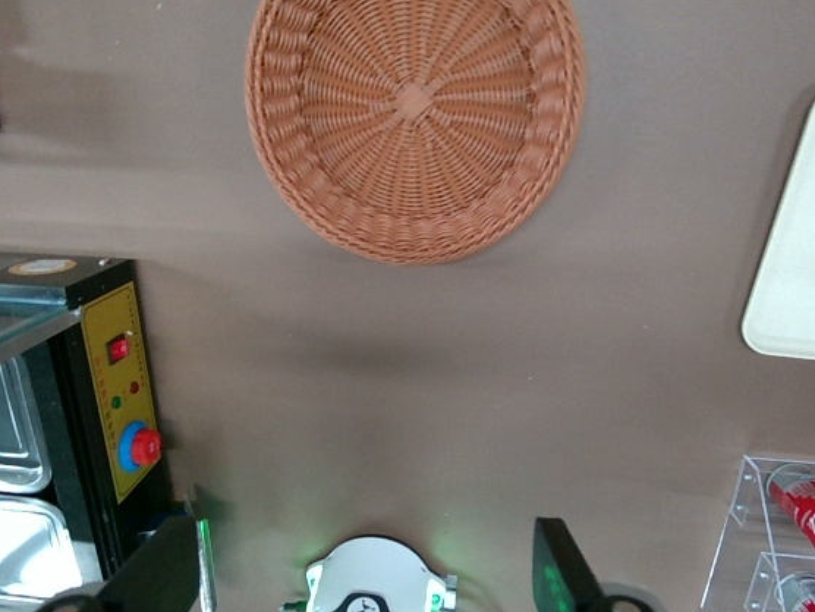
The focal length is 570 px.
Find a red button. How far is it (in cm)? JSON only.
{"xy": [147, 442], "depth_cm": 64.0}
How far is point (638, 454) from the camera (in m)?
0.657
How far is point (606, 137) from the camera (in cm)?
53.4
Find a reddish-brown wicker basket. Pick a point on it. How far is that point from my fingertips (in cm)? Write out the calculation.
Where the fingertips would meet: pixel (370, 526), depth ≈ 16.3 cm
Reddish-brown wicker basket: pixel (414, 109), depth ≈ 53.4 cm
Ahead = object depth − fingertip depth = 53.4 − 16.3 = 37.1 cm
Right of the fingertips ≈ 1.3 cm
Down from the fingertips ≈ -27.3 cm
Straight-line distance = √(ahead² + right² + down²) = √(37.1² + 1.3² + (-27.3)²) = 46.1 cm
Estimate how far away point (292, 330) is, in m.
0.643
